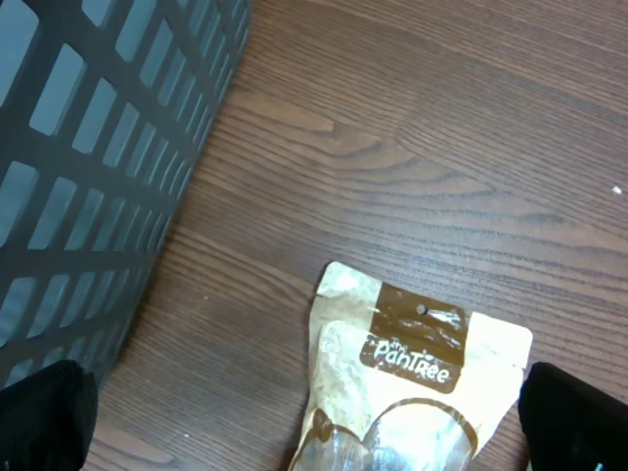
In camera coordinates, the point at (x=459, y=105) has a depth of 33.7 cm.
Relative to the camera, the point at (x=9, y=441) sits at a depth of 6.5 cm.
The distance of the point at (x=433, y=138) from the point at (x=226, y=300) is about 20.3 cm.
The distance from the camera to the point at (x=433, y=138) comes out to 33.4 cm.
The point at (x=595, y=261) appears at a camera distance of 32.8 cm.
